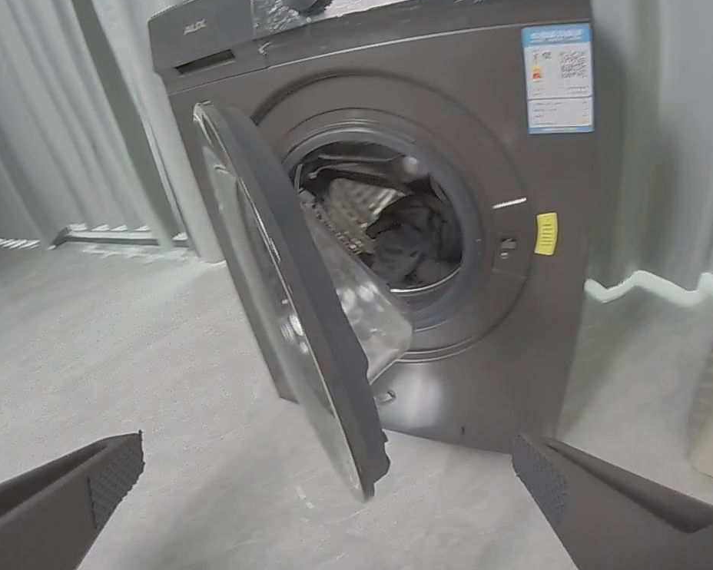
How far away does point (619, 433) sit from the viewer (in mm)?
701

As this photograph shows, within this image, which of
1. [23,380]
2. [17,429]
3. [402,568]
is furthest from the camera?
[23,380]

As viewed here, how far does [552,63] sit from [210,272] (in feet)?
4.856

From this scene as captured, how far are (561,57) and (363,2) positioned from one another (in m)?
0.212

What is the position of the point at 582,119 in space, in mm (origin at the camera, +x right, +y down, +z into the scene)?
(237, -164, 362)

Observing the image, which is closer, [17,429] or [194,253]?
[17,429]

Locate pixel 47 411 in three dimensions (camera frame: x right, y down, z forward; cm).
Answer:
(-92.5, 41.3, 99.1)

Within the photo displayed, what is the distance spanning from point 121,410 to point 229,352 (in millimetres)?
346

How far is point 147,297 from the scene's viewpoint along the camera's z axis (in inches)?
58.27

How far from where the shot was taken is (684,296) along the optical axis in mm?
949

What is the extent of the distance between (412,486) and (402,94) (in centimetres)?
66.3

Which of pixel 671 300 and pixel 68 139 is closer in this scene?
pixel 671 300

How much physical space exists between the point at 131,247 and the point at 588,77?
218.8 centimetres

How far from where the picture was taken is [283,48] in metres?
0.427

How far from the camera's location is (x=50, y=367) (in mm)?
1169

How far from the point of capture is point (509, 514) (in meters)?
0.633

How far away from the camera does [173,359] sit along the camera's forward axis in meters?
1.138

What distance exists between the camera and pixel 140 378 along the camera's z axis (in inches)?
42.42

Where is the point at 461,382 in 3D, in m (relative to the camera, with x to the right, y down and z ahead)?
(0.172, 0.162, 0.648)

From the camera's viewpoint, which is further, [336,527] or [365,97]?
[336,527]

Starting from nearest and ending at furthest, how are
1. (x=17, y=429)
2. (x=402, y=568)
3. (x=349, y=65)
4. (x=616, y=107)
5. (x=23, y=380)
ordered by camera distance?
(x=349, y=65)
(x=402, y=568)
(x=616, y=107)
(x=17, y=429)
(x=23, y=380)

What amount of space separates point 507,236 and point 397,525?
0.524m

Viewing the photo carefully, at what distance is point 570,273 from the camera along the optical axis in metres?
0.466
